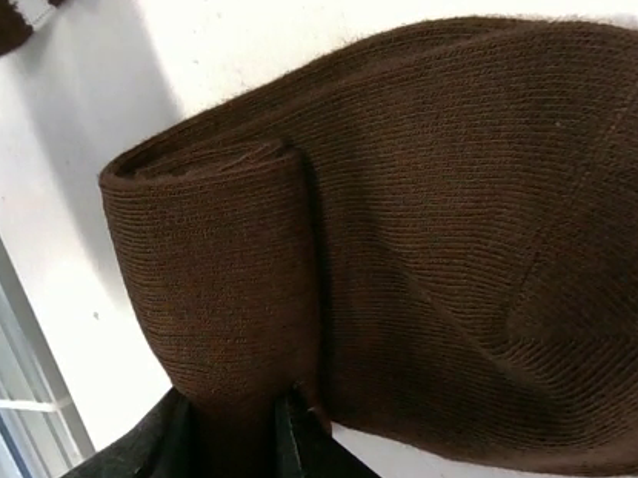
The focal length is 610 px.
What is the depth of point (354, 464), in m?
0.09
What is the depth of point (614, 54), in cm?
8.0
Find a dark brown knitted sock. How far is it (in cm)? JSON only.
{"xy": [463, 228], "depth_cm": 9.9}
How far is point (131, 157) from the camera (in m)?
0.12
